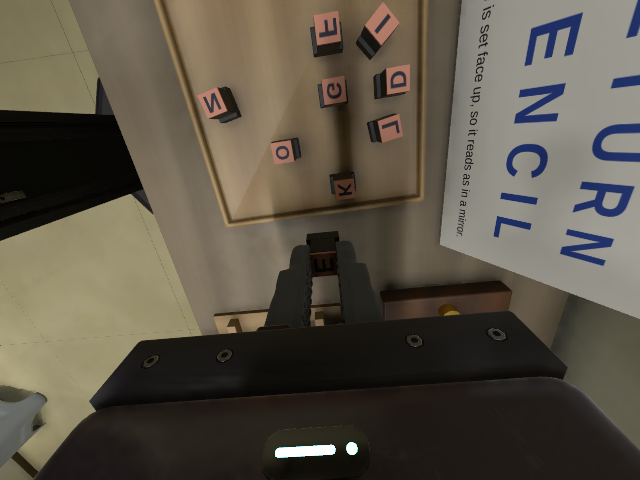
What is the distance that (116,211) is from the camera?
3.530ft

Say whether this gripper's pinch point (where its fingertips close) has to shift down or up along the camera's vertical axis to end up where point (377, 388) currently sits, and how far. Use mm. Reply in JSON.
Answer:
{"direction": "down", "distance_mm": 22}

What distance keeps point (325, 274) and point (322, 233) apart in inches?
1.29

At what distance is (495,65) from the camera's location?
0.176 metres

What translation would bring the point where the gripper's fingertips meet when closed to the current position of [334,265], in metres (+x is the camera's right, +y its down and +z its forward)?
(0.006, 0.005, -0.010)

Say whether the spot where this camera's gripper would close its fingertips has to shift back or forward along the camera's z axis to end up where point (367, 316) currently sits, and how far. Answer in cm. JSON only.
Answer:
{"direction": "back", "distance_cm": 6.9}

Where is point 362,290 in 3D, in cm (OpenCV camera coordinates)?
(1.8, 2.1, 10.9)

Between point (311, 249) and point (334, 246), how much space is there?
0.014 metres

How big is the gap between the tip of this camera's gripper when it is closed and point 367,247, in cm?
11.5

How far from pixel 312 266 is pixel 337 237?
28mm

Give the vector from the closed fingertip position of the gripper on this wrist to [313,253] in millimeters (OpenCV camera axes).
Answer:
(-6, -3, -12)

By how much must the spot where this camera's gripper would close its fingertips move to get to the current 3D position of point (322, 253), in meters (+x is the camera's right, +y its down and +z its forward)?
(-0.001, -0.003, -0.013)

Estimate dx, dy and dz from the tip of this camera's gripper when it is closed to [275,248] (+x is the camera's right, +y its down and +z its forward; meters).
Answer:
(-0.049, -0.002, 0.107)

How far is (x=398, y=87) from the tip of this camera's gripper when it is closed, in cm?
12.7

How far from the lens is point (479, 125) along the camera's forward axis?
0.196 m

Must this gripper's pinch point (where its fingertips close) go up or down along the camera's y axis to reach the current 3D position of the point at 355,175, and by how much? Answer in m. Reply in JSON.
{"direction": "up", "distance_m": 0.069}

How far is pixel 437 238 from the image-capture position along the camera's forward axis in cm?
26.4

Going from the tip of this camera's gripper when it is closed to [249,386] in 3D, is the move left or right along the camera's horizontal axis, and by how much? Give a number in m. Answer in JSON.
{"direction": "left", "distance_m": 0.019}

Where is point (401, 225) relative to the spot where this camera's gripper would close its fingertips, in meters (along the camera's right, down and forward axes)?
(0.079, -0.025, 0.095)

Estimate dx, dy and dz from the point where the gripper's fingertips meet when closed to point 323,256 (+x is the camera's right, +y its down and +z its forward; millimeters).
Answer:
(0, -1, -13)
